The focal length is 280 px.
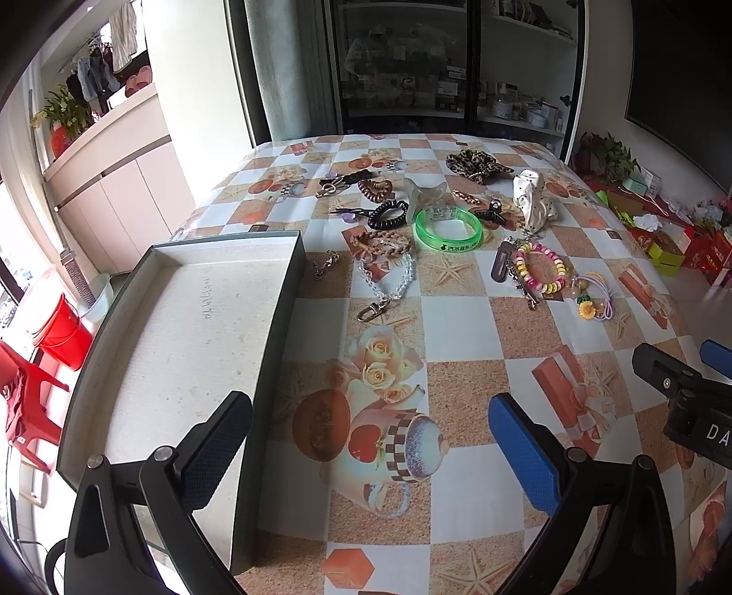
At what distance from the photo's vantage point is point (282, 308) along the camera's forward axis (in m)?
0.215

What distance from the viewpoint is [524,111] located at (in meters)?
0.779

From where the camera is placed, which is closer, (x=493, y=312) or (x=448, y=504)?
(x=448, y=504)

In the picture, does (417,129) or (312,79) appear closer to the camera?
(312,79)

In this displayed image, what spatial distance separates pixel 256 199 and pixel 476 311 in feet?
1.148

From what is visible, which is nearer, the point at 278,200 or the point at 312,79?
the point at 278,200

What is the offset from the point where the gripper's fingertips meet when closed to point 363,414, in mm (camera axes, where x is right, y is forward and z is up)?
(-4, 55, -36)

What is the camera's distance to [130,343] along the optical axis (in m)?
0.218

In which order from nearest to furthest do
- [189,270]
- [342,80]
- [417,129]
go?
[189,270], [342,80], [417,129]

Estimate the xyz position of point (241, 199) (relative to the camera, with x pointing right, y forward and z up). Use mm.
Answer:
(-202, 388, 179)

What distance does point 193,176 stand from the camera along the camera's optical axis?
0.661 meters

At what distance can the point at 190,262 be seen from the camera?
0.286 metres

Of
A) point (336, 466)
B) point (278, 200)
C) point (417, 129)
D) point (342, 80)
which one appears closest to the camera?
point (336, 466)

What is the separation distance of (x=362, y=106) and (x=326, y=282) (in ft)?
3.033

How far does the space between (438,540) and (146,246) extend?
148.3 cm

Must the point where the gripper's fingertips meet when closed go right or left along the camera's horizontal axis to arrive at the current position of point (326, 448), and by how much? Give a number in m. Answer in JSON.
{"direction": "left", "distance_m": 0.028}

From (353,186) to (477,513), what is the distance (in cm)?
41.5

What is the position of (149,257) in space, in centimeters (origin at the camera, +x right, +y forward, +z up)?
(-28.2, 27.7, 7.1)

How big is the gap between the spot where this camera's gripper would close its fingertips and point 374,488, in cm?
8.0

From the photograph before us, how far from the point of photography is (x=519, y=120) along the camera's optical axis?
797 mm

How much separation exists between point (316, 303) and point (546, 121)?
1.172 meters

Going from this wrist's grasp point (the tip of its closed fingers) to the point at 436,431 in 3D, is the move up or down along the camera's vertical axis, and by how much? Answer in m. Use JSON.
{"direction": "down", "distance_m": 0.045}

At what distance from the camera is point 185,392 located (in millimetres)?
191

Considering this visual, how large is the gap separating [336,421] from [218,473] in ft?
0.380

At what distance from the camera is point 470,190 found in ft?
1.211

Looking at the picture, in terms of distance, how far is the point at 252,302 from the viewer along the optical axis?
0.812 feet

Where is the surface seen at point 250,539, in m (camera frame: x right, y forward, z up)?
(-0.076, 0.124, -0.144)
